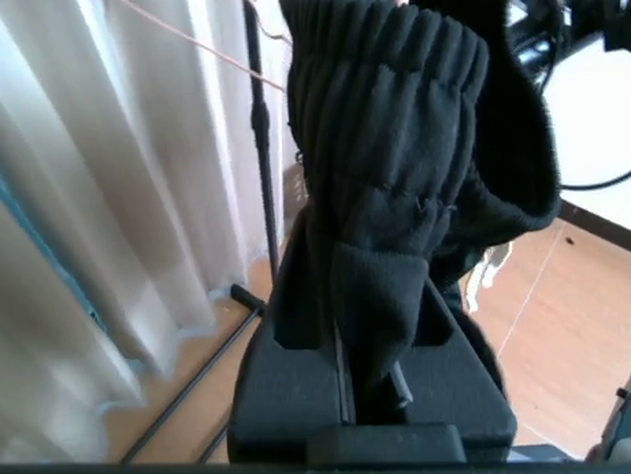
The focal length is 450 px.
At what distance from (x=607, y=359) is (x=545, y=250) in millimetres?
429

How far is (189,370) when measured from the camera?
1.351 meters

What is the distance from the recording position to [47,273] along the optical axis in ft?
2.624

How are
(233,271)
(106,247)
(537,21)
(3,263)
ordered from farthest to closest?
(233,271) → (106,247) → (3,263) → (537,21)

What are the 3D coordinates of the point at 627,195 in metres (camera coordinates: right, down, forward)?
(1.089, -0.146, 1.566)

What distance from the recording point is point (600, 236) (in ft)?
5.468

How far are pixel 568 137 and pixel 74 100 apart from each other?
1.528m

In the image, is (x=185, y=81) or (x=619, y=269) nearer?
(x=185, y=81)

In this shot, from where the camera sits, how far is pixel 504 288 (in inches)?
60.91

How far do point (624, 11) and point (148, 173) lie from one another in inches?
30.56

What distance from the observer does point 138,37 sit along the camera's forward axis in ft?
2.390

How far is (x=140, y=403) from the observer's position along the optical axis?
127.9 cm

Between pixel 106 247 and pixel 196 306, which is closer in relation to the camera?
pixel 106 247

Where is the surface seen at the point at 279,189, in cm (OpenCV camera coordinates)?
(-11.1, -14.7, 139.8)

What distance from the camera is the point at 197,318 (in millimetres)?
1365

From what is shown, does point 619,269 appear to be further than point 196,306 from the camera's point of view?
Yes

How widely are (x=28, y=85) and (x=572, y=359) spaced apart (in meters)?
1.533

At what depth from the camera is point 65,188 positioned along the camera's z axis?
2.441ft

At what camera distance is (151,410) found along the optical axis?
1280 millimetres

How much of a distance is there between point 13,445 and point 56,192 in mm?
687

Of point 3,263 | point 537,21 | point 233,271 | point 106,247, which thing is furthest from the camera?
point 233,271

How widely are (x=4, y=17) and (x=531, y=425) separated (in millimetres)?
1464

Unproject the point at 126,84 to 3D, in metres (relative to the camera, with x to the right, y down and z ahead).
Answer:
(-0.325, -0.263, 0.765)
